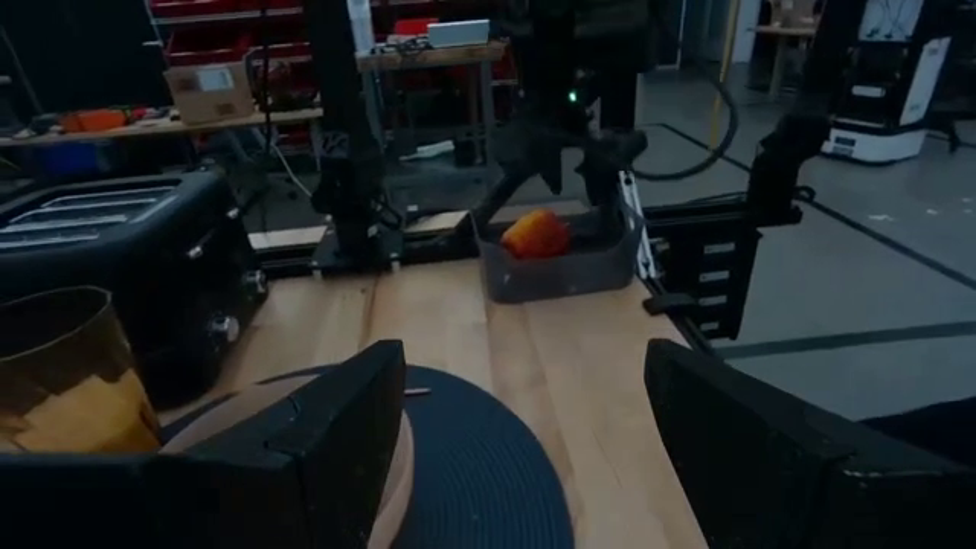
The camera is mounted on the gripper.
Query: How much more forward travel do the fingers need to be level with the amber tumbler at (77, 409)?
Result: 167 millimeters
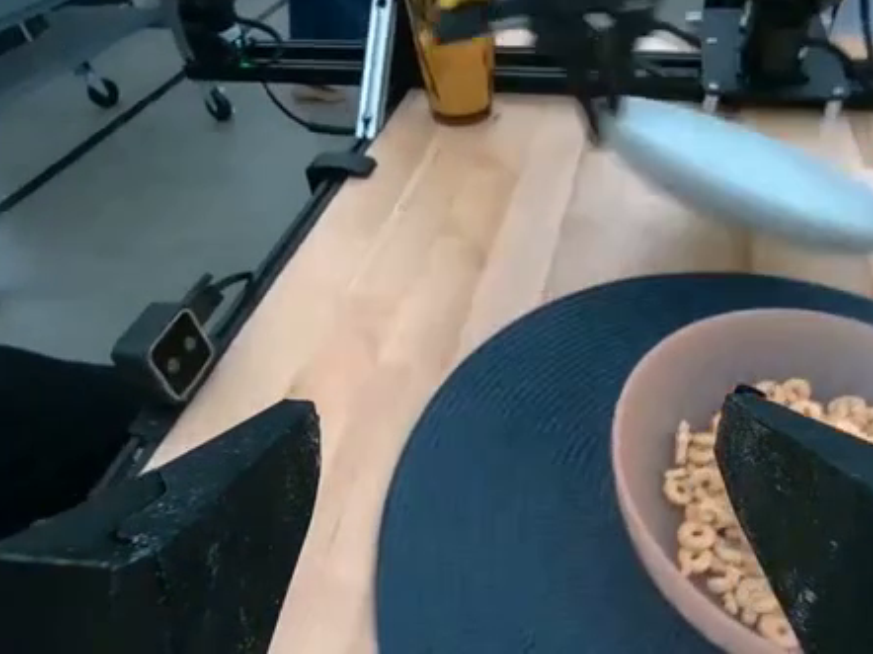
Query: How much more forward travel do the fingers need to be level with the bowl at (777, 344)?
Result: 203 millimeters
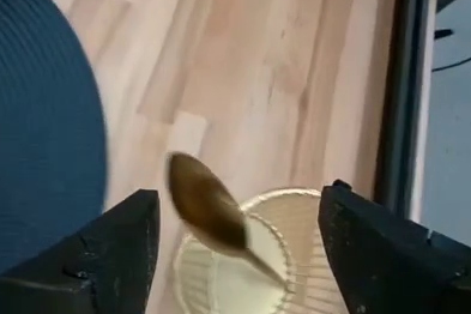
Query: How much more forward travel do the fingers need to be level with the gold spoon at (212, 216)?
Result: 20 millimeters
